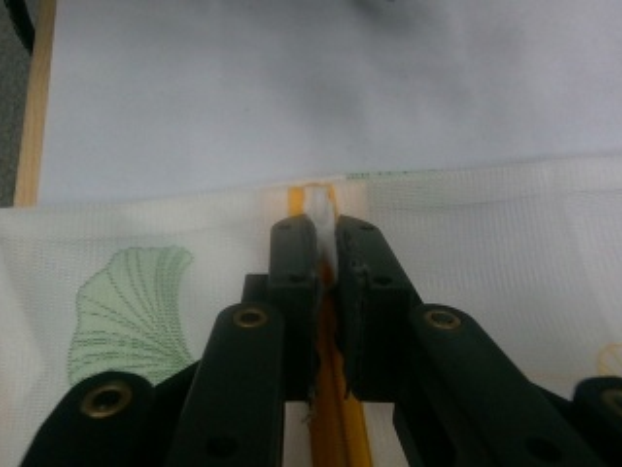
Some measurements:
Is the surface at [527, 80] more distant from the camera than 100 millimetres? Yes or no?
Yes

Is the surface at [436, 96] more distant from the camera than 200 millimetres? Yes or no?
No

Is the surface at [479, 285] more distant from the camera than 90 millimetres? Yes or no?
Yes

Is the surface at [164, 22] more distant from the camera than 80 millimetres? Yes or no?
Yes

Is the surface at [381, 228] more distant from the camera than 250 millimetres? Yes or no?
No

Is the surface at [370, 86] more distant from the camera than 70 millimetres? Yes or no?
Yes

